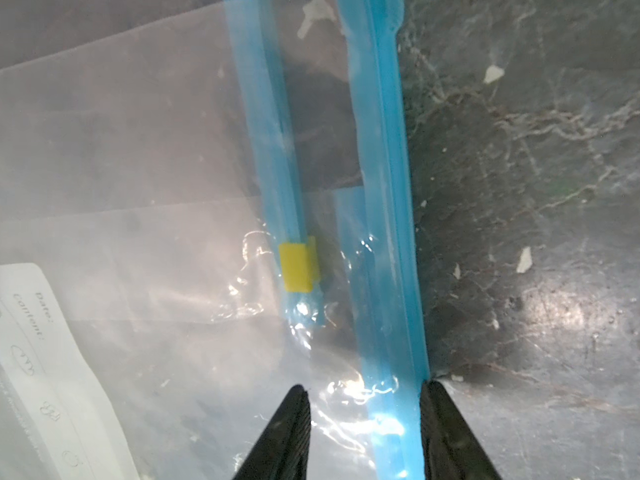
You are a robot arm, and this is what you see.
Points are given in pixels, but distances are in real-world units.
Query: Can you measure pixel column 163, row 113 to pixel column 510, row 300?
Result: It's about 0.111 metres.
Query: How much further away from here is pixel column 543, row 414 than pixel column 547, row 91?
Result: I'd say 0.024 metres.
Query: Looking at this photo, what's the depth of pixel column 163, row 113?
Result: Its depth is about 0.104 metres.
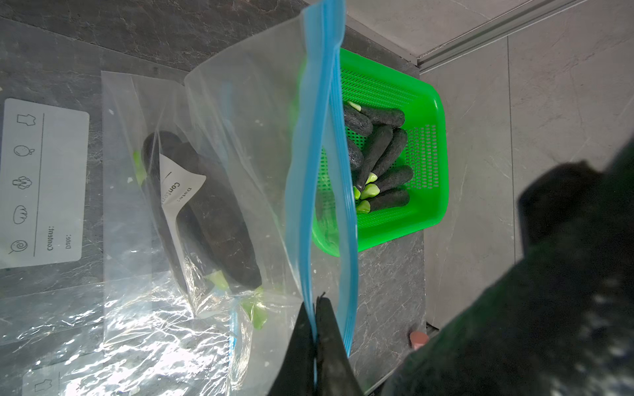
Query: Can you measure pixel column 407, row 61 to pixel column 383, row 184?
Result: It's about 0.364 metres.
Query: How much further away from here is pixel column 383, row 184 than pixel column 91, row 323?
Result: I'd say 0.234 metres.
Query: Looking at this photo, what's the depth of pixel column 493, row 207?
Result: Its depth is about 0.549 metres.
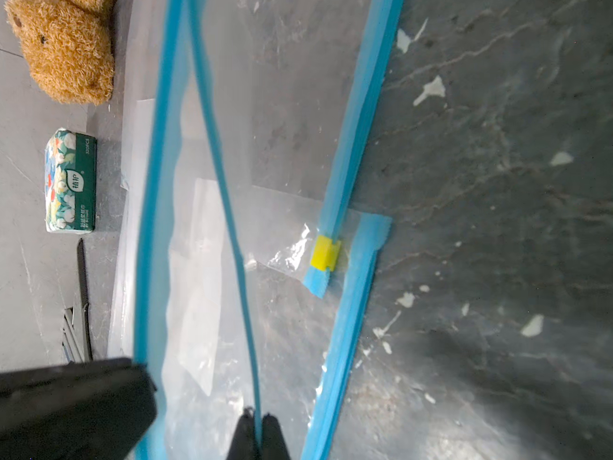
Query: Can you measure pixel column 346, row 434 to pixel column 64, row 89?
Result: It's about 0.499 metres.
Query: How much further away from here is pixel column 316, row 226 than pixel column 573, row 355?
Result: I'd say 0.061 metres.
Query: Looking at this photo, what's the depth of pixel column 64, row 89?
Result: Its depth is about 0.393 metres.
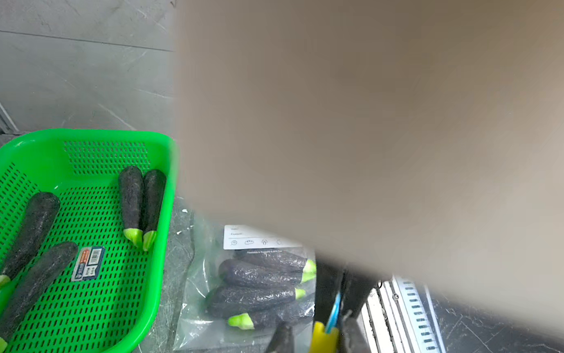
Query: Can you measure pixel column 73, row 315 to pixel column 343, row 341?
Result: It's about 0.500 metres.
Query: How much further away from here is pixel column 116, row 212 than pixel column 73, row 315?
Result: I'd say 0.118 metres.
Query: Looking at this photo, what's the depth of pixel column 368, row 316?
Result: Its depth is about 0.466 metres.
